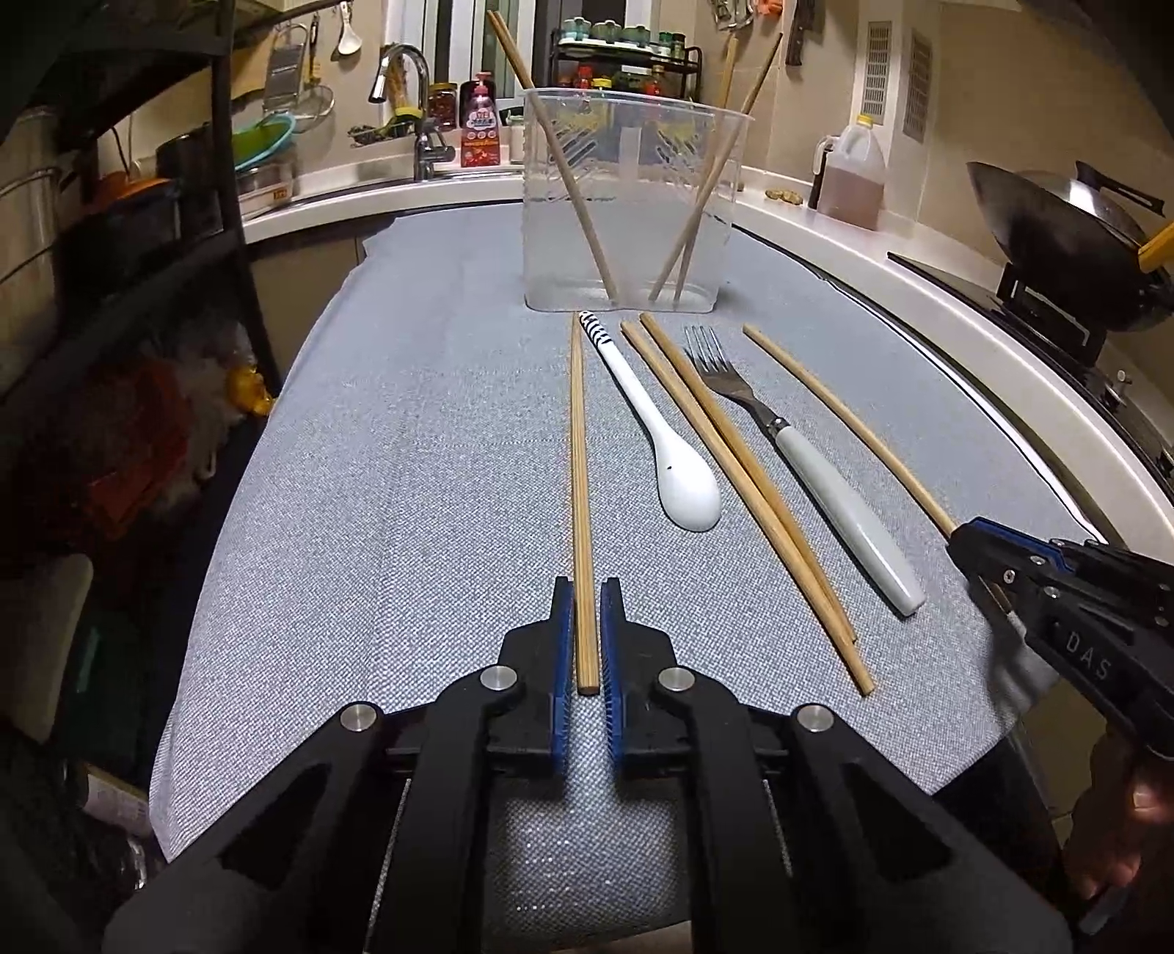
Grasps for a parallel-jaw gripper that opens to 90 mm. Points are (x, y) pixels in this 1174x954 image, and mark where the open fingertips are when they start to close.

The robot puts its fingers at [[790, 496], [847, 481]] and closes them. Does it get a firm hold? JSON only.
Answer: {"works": true}

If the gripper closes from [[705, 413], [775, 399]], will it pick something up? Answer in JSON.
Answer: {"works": false, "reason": "slips"}

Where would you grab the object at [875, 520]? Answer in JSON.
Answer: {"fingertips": [[767, 481], [839, 461]]}

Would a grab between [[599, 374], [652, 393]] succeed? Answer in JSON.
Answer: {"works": false, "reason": "slips"}

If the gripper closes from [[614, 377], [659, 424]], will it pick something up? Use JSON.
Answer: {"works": false, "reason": "too_narrow"}

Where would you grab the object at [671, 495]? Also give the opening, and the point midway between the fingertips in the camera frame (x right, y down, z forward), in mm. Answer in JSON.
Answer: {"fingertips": [[598, 389], [655, 384]], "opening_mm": 30, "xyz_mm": [20, -45, 219]}

